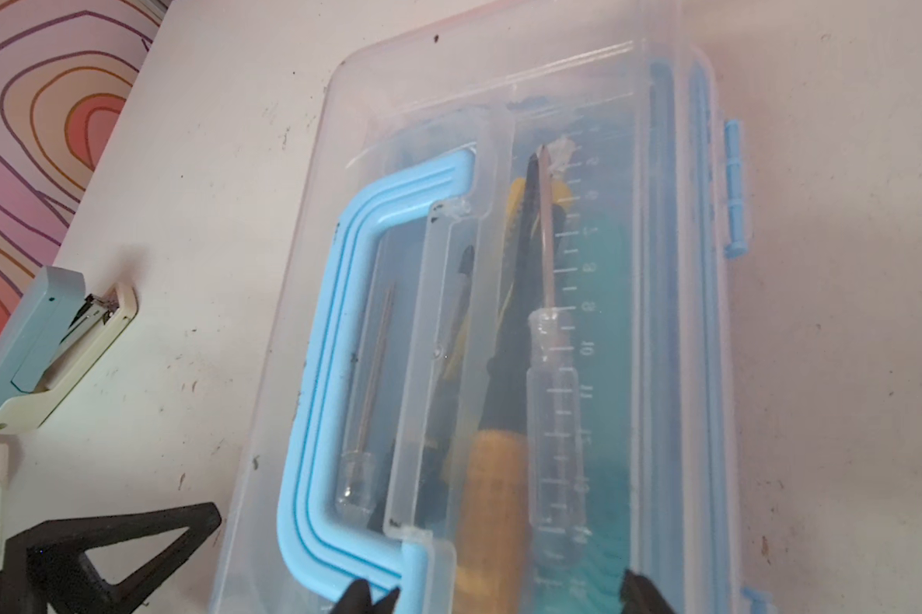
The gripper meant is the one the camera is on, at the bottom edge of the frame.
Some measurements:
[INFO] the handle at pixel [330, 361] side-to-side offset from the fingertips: 0.048 m to the left
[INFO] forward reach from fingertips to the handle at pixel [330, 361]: 0.080 m
